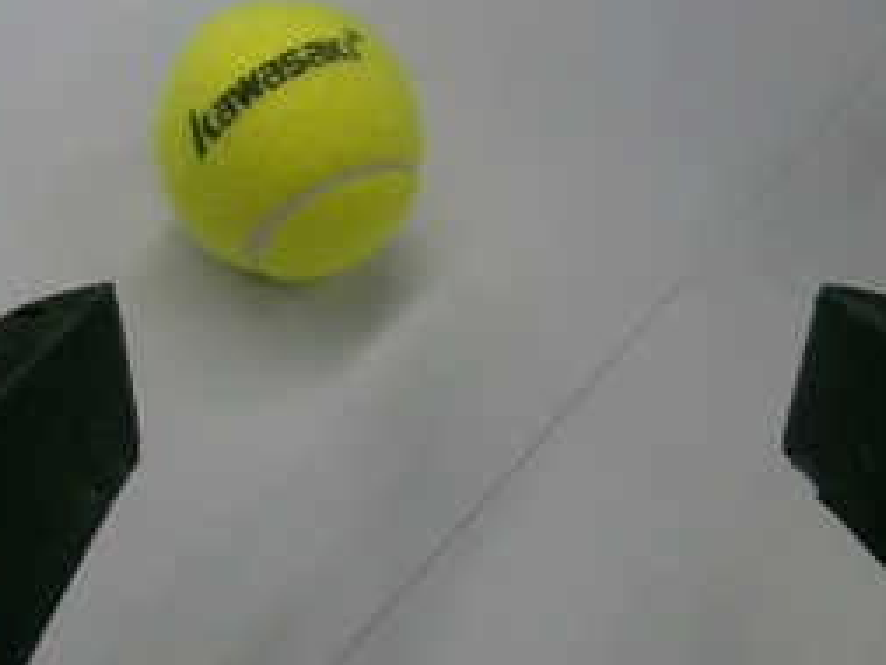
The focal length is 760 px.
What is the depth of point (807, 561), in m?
0.190
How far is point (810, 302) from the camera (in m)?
0.240
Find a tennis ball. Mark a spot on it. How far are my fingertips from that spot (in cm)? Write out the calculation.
Where the fingertips would meet: pixel (446, 355), depth ≈ 10.8 cm
Tennis ball: pixel (285, 113), depth ≈ 16.0 cm
Ahead = object depth − fingertip depth = 16.0 − 10.8 = 5.2 cm
Right of the fingertips ≈ -3.2 cm
Down from the fingertips ≈ -5.4 cm
Distance = √(ahead² + right² + down²) = √(5.2² + (-3.2)² + (-5.4)²) = 8.2 cm
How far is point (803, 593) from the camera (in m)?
0.185
